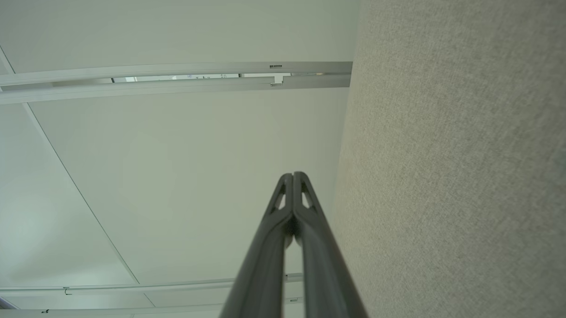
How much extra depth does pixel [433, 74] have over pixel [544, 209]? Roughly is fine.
About 72 mm.
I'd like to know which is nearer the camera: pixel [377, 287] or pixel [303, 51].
Pixel [377, 287].
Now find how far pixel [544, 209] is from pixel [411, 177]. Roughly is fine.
About 106 mm.
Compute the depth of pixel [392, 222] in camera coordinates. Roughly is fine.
About 248 mm.
